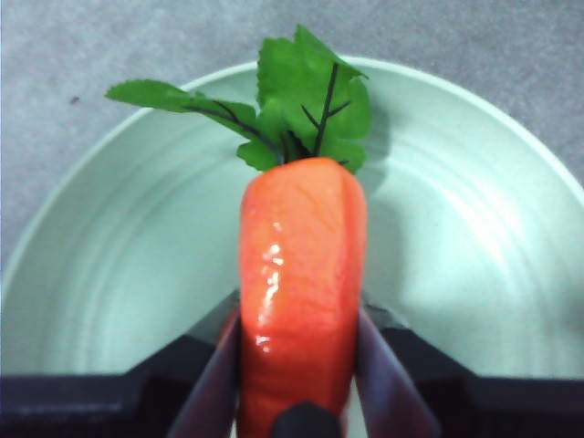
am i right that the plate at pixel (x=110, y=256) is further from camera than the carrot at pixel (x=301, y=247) yes
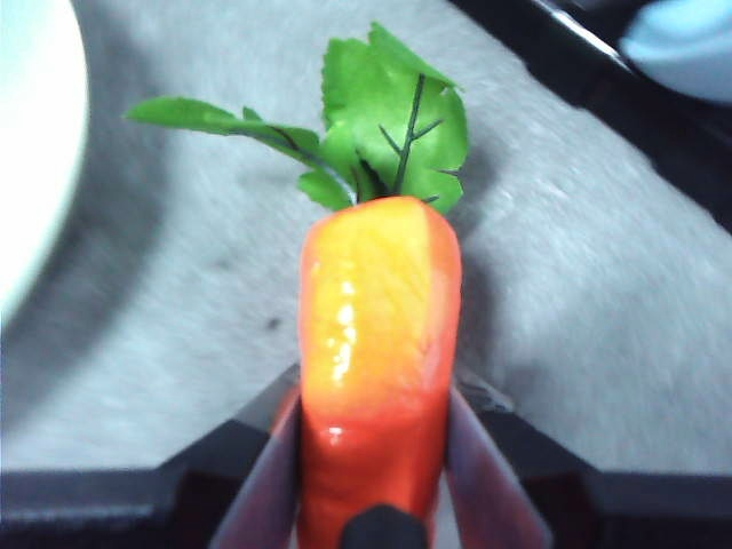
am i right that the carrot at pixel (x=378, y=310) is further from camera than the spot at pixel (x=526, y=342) no
